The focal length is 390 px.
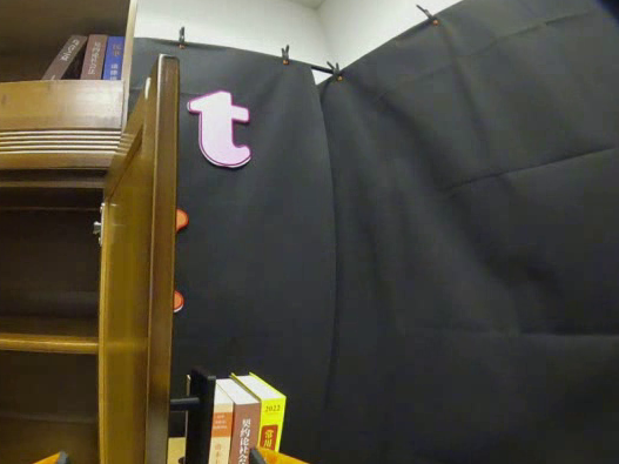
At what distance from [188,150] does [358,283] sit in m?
0.67

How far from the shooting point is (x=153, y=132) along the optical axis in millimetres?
173

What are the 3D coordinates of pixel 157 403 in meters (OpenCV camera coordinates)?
(-0.064, 0.089, 0.144)

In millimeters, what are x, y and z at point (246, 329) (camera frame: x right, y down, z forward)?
(-173, 314, 1034)

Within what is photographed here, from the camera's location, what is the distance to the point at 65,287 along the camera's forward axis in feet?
2.12

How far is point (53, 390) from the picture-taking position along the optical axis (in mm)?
595

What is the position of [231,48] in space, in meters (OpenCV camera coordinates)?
(-0.209, -0.767, 1.232)

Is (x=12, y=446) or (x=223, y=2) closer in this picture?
(x=12, y=446)

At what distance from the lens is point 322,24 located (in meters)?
2.08

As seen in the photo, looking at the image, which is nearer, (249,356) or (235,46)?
(249,356)

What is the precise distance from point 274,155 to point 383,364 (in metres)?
0.77

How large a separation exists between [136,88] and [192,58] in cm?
25.5

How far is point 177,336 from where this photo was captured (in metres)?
0.95

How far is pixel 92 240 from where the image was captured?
0.69 m

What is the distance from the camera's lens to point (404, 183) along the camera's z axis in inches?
41.68

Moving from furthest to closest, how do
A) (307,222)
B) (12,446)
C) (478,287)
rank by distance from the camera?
(307,222) → (478,287) → (12,446)

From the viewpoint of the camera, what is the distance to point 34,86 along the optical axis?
0.38 m

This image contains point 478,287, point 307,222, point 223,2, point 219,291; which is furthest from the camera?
point 223,2

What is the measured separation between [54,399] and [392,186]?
1.08m

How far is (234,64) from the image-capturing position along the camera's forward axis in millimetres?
1213

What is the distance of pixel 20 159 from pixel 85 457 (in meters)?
0.58

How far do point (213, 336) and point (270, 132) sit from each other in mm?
743
